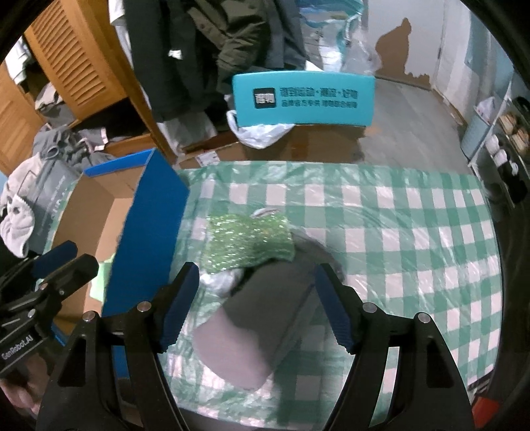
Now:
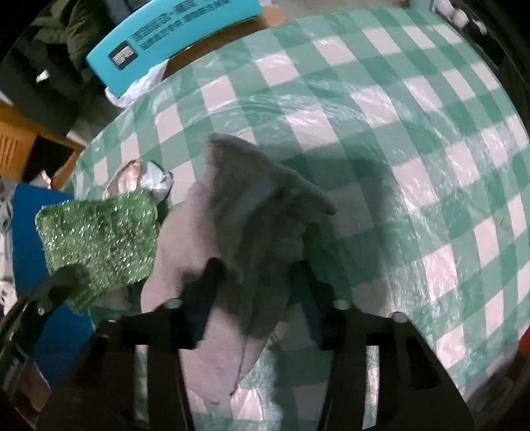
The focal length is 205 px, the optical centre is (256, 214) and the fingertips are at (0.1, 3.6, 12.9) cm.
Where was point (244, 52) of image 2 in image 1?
[372, 177]
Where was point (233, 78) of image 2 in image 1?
[361, 191]
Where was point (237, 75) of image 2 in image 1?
[364, 190]
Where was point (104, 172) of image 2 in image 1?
[243, 196]
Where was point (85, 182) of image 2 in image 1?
[216, 191]
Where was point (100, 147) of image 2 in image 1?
[241, 172]
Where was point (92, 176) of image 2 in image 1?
[227, 191]
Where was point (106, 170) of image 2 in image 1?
[245, 195]
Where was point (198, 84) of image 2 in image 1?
[341, 182]
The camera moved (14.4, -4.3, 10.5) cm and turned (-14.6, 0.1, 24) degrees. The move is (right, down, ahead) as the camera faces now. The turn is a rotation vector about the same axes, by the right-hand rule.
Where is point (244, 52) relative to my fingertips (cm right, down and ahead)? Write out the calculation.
In image 1: (372, 177)
Lens distortion: too large to triangulate
Depth ≈ 15.3 cm
Right of the camera ≈ -1.2 cm
Down from the camera ≈ -15.8 cm
From the fingertips = (right, down, depth) - fingertips = (-1.2, -15.8, 15.3) - (0.1, 3.6, 12.9) = (-1.3, -19.4, 2.4) cm
Is that point where the fingertips would close? no
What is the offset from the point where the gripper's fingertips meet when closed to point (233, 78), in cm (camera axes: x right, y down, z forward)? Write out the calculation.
In image 1: (361, 191)
Lens distortion: too large to triangulate
Depth ≈ 16.0 cm
Right of the camera ≈ -2.2 cm
Down from the camera ≈ -12.7 cm
From the fingertips = (right, down, depth) - fingertips = (-2.2, -12.7, 16.0) - (0.1, 3.6, 12.9) = (-2.3, -16.3, 3.1) cm
Is that point where the fingertips would close? no
